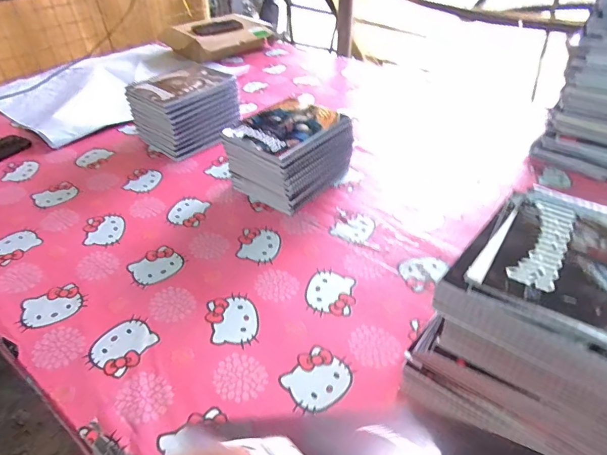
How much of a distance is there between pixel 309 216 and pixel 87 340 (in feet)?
1.32

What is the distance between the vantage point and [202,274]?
624 mm

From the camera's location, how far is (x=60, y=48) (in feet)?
4.48

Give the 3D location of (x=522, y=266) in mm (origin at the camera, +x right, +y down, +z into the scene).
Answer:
(171, 31, 314)

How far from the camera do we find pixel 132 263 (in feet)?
2.12

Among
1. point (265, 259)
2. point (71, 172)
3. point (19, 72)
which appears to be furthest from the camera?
point (19, 72)

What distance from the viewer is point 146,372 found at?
0.49m

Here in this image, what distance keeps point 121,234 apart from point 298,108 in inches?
15.97

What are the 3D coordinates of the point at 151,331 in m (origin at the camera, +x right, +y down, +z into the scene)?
(-0.206, 0.142, 0.535)

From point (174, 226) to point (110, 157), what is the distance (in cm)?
30.1

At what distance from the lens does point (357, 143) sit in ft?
3.19

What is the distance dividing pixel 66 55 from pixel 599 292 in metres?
1.61

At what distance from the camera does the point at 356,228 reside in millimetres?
709

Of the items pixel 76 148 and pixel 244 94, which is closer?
pixel 76 148

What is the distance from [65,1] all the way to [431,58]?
4.598 feet

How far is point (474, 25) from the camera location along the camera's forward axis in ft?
5.47

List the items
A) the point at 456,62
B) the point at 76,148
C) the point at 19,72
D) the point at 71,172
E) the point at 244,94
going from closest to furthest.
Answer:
the point at 71,172 → the point at 76,148 → the point at 244,94 → the point at 19,72 → the point at 456,62

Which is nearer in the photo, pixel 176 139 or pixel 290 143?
pixel 290 143

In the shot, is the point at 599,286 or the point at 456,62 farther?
the point at 456,62

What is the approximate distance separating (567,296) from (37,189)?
90.7 cm

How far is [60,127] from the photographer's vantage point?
3.459 feet

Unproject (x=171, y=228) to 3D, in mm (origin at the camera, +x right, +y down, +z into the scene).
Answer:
(-234, 3, 710)

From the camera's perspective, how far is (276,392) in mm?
467
